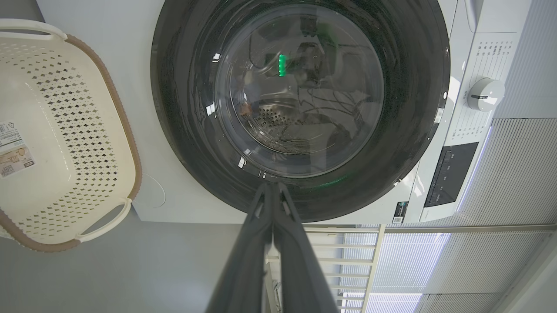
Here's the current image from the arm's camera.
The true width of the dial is 5.1 centimetres.
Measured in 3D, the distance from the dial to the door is 12.3 centimetres.
